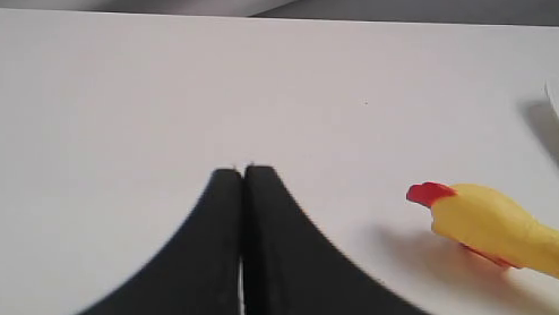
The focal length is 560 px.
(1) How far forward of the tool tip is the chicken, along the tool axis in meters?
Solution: 0.166
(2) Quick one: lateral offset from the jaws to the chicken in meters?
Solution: right by 0.129
